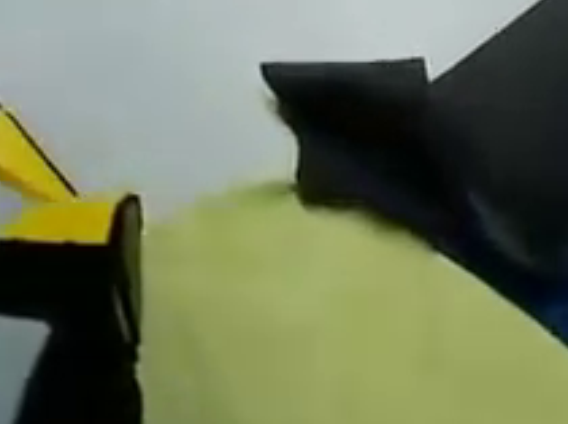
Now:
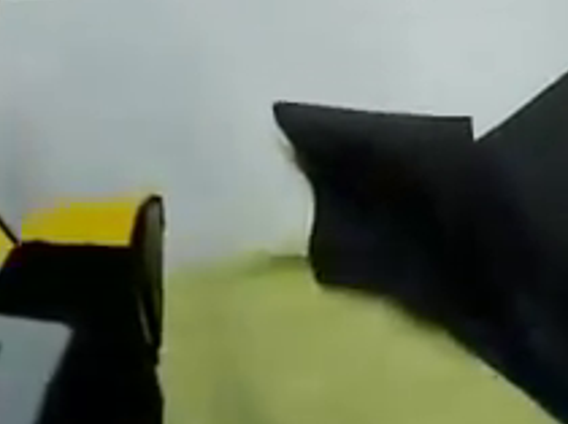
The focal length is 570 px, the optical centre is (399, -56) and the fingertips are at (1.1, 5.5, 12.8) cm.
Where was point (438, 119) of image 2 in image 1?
[397, 63]
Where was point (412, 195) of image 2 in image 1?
[379, 126]
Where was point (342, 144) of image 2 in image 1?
[322, 91]
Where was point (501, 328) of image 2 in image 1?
[456, 223]
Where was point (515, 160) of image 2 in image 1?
[464, 93]
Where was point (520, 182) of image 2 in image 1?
[468, 109]
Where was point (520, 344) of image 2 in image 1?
[474, 237]
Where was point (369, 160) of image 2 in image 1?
[344, 102]
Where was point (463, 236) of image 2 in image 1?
[423, 154]
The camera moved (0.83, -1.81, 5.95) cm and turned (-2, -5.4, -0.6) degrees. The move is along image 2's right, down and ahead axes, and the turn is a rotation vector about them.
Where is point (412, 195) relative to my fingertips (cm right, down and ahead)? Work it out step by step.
Same point in image 1: (379, 126)
Lens distortion: too large to triangulate
Depth ≈ 18.3 cm
Right of the camera ≈ 0.4 cm
Down from the camera ≈ 8.7 cm
Offset = (right, down, depth) − fingertips = (0.4, 8.7, 18.3) − (1.1, 5.5, 12.8) = (-0.7, 3.2, 5.5) cm
Would the fingertips close on that exact spot? no
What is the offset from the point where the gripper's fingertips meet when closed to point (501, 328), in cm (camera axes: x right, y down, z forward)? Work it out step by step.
Same point in image 1: (456, 223)
Lens distortion: too large to triangulate
Depth ≈ 15.3 cm
Right of the camera ≈ 3.3 cm
Down from the camera ≈ 12.5 cm
Offset = (right, down, depth) − fingertips = (3.3, 12.5, 15.3) − (1.1, 5.5, 12.8) = (2.2, 7.0, 2.5) cm
Would the fingertips close on that exact spot? no
